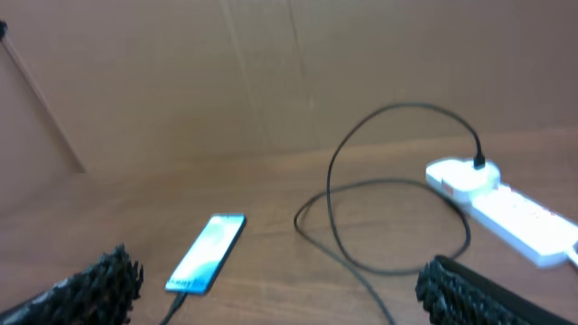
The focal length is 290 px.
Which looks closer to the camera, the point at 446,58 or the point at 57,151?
the point at 446,58

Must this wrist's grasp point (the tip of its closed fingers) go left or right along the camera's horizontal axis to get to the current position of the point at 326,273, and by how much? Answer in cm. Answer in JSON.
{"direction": "right", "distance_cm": 5.4}

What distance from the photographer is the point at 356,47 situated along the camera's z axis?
1.899 feet

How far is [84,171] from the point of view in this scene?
1002 mm

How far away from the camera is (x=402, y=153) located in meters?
0.592

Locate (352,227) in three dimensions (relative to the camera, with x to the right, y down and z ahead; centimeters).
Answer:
(10.2, 10.2, 44.9)

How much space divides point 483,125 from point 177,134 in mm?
732

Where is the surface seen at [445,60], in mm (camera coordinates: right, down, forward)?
(299, -188, 546)

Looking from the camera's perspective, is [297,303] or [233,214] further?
[233,214]

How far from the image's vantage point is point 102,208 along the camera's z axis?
0.723m

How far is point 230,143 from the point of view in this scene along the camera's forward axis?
2.536 ft

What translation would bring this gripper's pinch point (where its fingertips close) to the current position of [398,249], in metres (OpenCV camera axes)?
(0.151, 0.084, 0.297)

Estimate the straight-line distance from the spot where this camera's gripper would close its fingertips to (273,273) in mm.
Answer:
339

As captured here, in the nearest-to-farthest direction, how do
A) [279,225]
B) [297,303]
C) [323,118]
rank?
[297,303]
[279,225]
[323,118]

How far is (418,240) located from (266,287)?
0.215 metres

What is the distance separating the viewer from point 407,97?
0.596 m

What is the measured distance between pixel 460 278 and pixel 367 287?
0.306 metres

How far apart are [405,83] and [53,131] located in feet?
3.487

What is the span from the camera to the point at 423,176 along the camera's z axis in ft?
1.684

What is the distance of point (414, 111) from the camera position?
607mm

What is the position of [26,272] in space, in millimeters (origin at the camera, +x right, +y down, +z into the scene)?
(-507, 217, 567)

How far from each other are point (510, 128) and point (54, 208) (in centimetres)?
112.0

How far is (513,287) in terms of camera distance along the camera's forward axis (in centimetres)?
31.0

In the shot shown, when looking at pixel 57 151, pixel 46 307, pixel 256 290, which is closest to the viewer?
pixel 46 307

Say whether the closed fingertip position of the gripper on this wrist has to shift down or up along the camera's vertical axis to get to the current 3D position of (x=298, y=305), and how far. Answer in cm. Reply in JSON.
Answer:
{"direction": "down", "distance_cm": 14.2}

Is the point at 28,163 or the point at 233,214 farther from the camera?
the point at 28,163

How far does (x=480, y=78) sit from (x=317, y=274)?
0.470m
